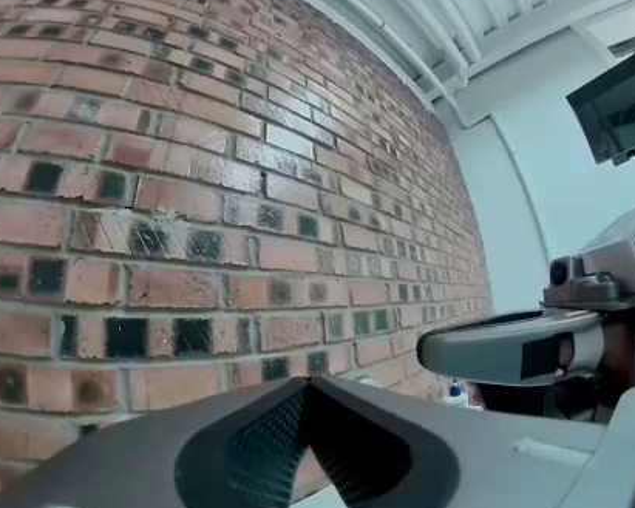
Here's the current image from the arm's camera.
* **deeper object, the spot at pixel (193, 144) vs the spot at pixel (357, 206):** spot at pixel (357, 206)
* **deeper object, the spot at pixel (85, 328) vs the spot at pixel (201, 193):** spot at pixel (201, 193)
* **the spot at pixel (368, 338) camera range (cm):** 45
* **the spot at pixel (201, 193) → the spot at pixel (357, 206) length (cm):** 35
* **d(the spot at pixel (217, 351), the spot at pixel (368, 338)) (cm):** 30
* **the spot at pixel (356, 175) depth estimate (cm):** 57
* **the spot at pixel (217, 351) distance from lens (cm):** 27
